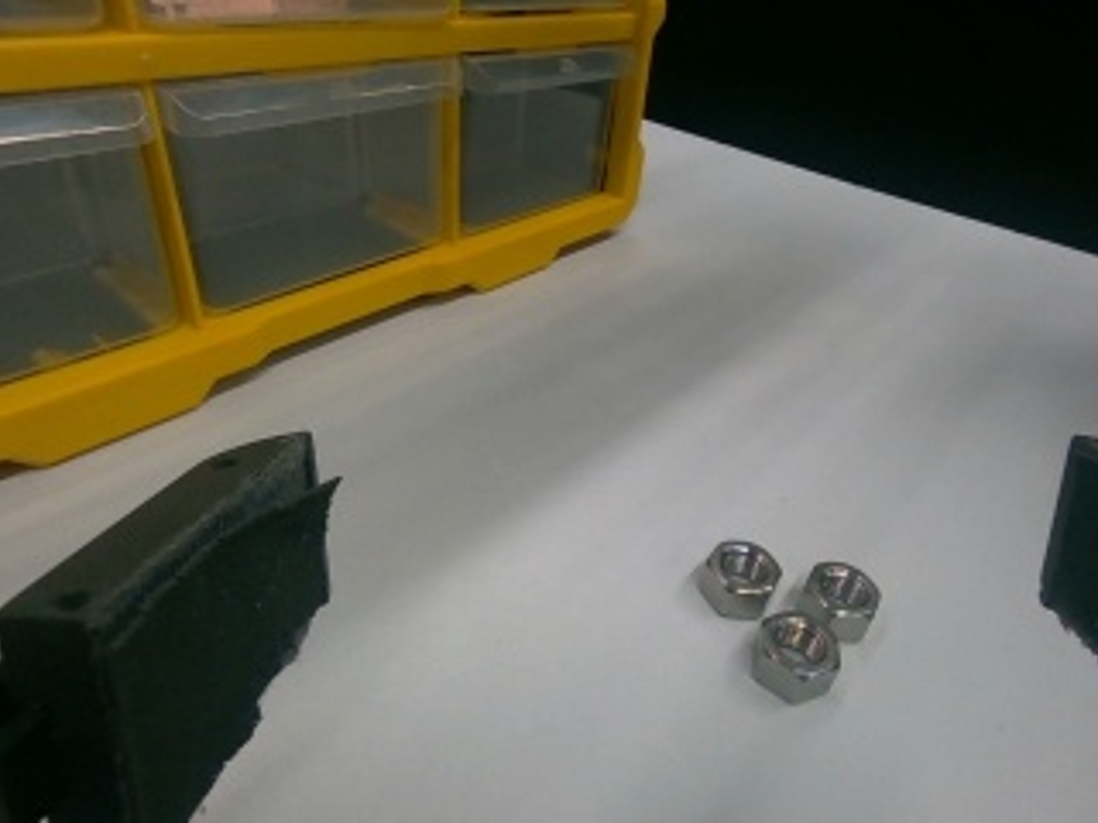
Where along the depth axis is the yellow organizer, counting from the camera, in mm? No need to be exact. Use a full sentence. -> Relative to the camera, the yellow organizer sits at a depth of 213 mm.
Is the small shiny steel hex nut at 842,591's width under 50 mm? Return a boolean. -> True
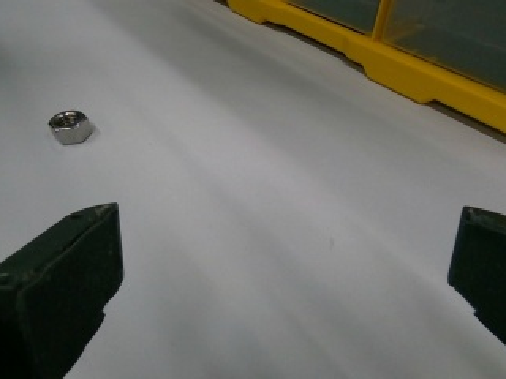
Where along the depth axis is the nut at 70,125, counting from the camera, in mm? No need to be exact. Use a full sentence. -> Relative to the camera, the nut at 70,125 sits at a depth of 215 mm.
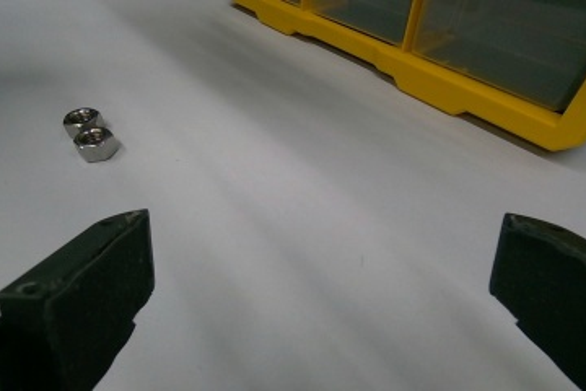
Where along the depth axis is the organizer at 513,61, counting from the camera, in mm? No need to be exact. Use a full sentence. -> Relative to the camera, the organizer at 513,61 sits at a depth of 224 mm.
